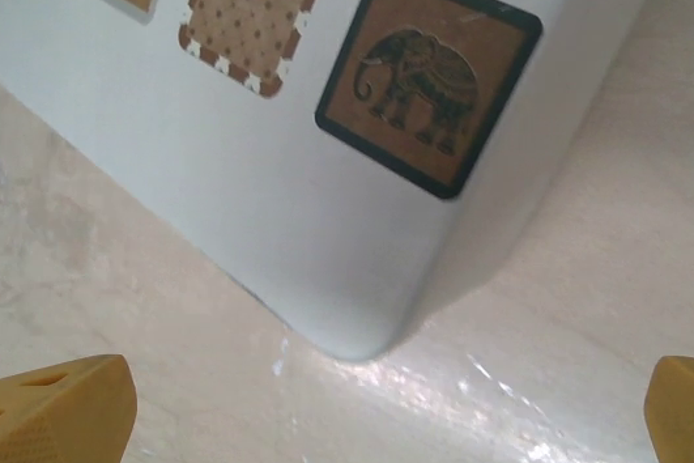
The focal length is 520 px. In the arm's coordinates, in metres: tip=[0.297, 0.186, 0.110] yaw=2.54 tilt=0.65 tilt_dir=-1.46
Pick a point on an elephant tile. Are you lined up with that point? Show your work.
Elephant tile: at (433, 59)
Where the gripper would land if lowered straight down: (515, 293)
Gap right in the picture ≈ 0.004 m
Gap up in the picture ≈ 0.061 m
Picture right, in the arm's axes = (cos(yaw), sin(yaw)) = (cos(2.54), sin(2.54)) = (-0.824, 0.566)
Picture up, in the arm's axes = (-sin(yaw), cos(yaw)) = (-0.566, -0.824)
Move = gap right · picture right + gap up · picture up = 0.004 · (-0.824, 0.566) + 0.061 · (-0.566, -0.824) = (-0.038, -0.048) m
Goal = tip + move = (0.297, 0.186) + (-0.038, -0.048) = (0.259, 0.138) m
Distance to move = √((-0.038)² + (-0.048)²) = 0.061 m
Lined up (within 0.02 m)? 0.061 ≥ 0.02, so no
